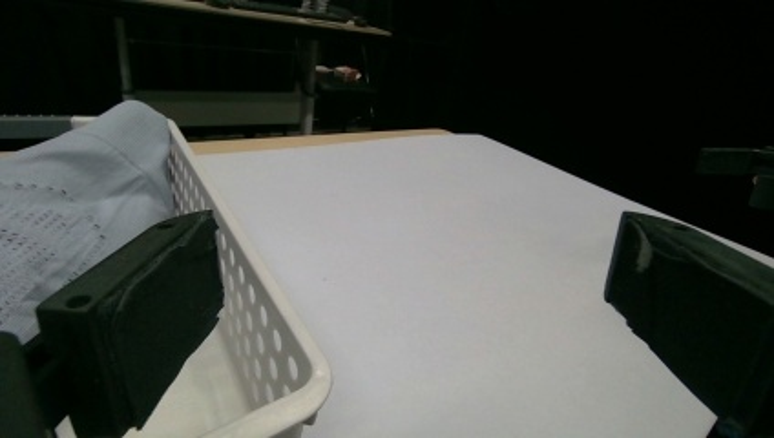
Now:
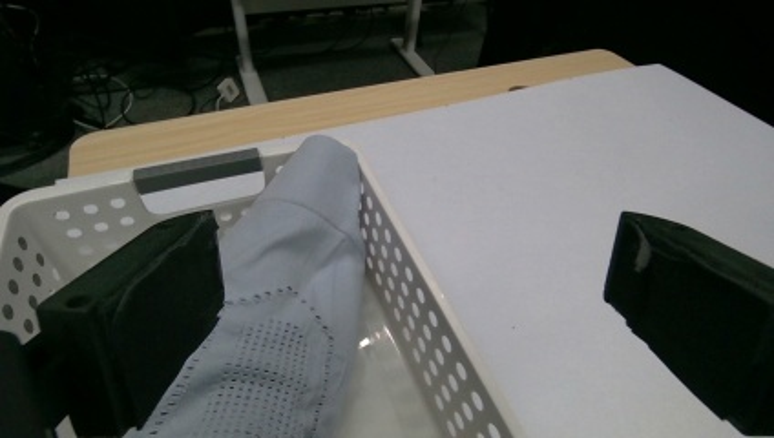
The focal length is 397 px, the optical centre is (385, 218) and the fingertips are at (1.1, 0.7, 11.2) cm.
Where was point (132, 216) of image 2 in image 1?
out of view
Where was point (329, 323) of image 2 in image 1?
[103, 226]
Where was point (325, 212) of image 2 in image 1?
[122, 148]
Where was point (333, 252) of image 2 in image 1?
[127, 185]
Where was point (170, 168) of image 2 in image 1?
out of view
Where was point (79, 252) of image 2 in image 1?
out of view
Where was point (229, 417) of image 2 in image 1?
out of view
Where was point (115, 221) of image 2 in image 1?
out of view
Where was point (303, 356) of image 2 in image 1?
[61, 239]
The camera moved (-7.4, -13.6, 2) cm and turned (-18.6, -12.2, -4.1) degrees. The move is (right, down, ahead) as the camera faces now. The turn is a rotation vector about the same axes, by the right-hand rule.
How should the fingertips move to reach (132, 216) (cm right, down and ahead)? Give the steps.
Same point in image 1: out of view, so can't triangulate
Estimated depth ≈ 25.2 cm
Right of the camera = (x - centre x) × depth / focal length = (132 - 385) × 25.2 / 397 = -16.1 cm
Down from the camera = (y - centre y) × depth / focal length = (216 - 218) × 25.2 / 397 = -0.1 cm
From the fingertips = (right, down, depth) - fingertips = (-16.1, -0.1, 25.2) - (1.1, 0.7, 11.2) = (-17.2, -0.8, 14.0) cm
Would the fingertips close on that exact spot? no
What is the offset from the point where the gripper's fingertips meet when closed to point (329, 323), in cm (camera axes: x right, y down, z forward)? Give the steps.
Same point in image 1: (103, 226)
Lens distortion: small
Without the rotation = (103, 226) rotated by (18.6, 12.2, 4.1) degrees = (209, 83)
Disparity in y = 83 - 323 = -240 px
Pixels from centre = 83 - 218 = -135 px
Depth = (focal length × move down - pixels from centre × move ahead) / disparity = (397 × (-13.6) - (-135) × 2) / (-240) = (-5399.2 - (-270)) / (-240) = -5129.2 / (-240) = 21.4 cm
Right of the camera = (x - centre x) × depth / focal length = (329 - 385) × 21.4 / 397 = -3.0 cm
Down from the camera = (y - centre y) × depth / focal length = (323 - 218) × 21.4 / 397 = 5.7 cm
From the fingertips = (right, down, depth) - fingertips = (-3.0, 5.7, 21.4) - (1.1, 0.7, 11.2) = (-4.1, 5.0, 10.2) cm
Would the fingertips close on that exact spot? no
